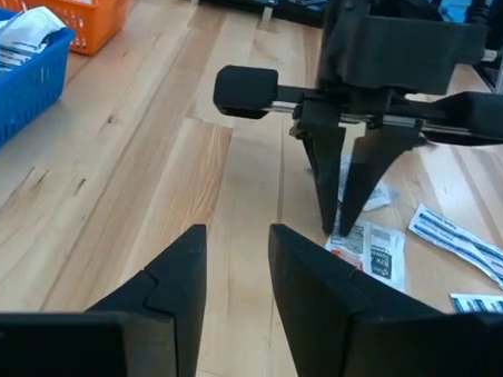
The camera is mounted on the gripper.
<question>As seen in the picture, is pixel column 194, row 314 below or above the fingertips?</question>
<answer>Below</answer>
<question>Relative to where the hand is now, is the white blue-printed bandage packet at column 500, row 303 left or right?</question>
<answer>Right</answer>
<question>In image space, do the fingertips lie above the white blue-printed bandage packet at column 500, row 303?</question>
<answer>Yes</answer>
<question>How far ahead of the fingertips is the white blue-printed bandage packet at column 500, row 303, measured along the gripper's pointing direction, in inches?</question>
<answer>4.0 inches</answer>
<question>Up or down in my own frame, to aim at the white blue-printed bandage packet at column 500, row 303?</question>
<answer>Down</answer>
